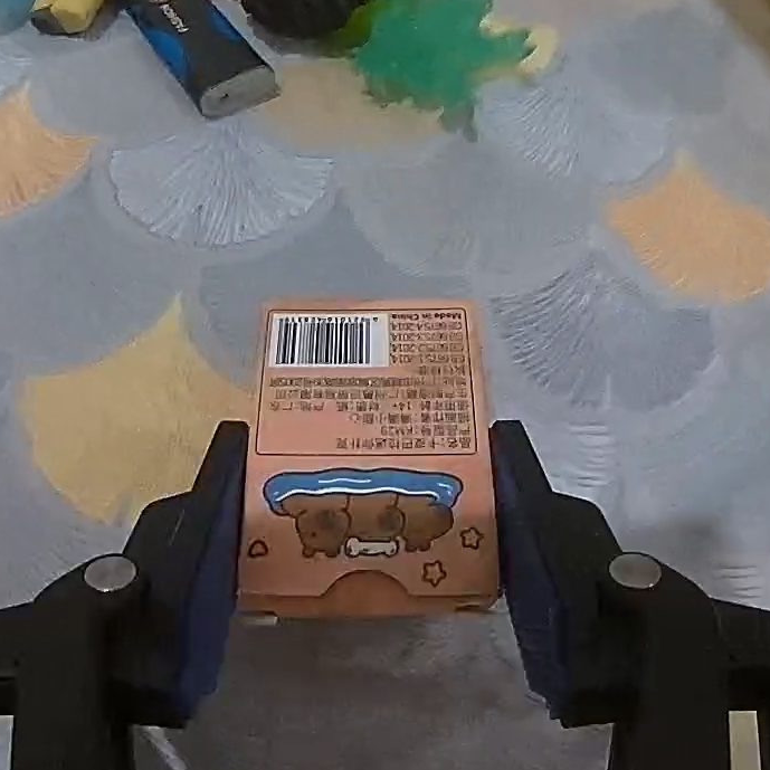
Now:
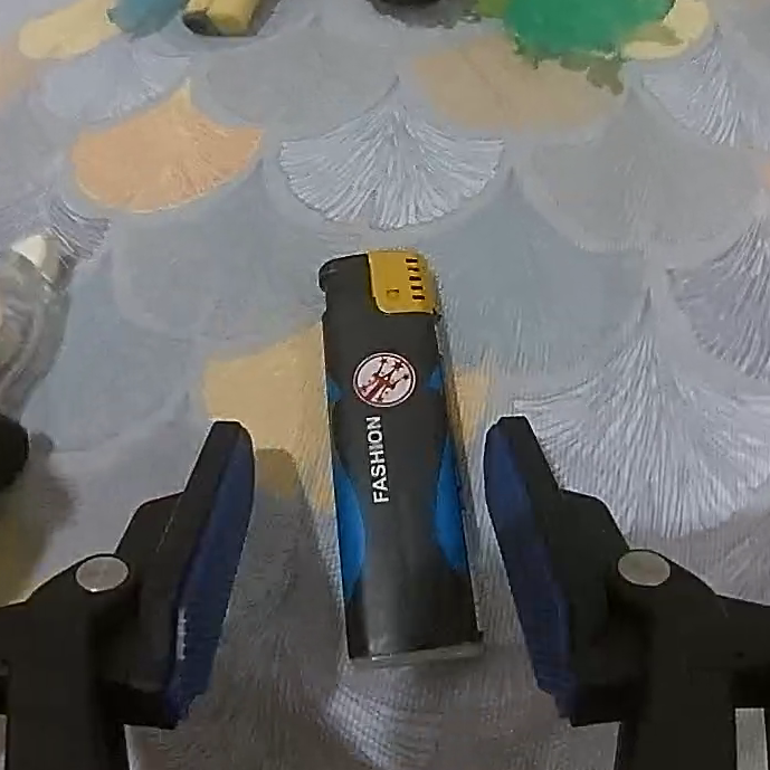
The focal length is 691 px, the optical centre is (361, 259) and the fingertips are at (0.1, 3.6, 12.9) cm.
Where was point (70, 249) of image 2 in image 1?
out of view
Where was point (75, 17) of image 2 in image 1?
out of view
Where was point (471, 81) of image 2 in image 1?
[310, 98]
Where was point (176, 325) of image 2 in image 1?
out of view
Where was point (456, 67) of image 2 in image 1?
[297, 84]
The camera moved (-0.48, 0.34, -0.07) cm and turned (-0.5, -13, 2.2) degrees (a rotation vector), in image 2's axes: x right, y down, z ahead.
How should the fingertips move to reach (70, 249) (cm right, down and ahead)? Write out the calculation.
Same point in image 1: out of view, so can't triangulate
Depth ≈ 17.0 cm
Right of the camera ≈ -7.6 cm
Down from the camera ≈ -0.3 cm
From the fingertips = (right, down, depth) − fingertips = (-7.6, -0.3, 17.0) − (0.1, 3.6, 12.9) = (-7.7, -3.9, 4.1) cm
Would the fingertips close on that exact spot? no
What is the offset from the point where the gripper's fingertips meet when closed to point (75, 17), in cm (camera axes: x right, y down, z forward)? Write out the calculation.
Same point in image 1: out of view, so can't triangulate
Depth ≈ 23.9 cm
Right of the camera ≈ -11.1 cm
Down from the camera ≈ -9.4 cm
From the fingertips = (right, down, depth) − fingertips = (-11.1, -9.4, 23.9) − (0.1, 3.6, 12.9) = (-11.2, -13.0, 11.0) cm
Would the fingertips close on that exact spot? no
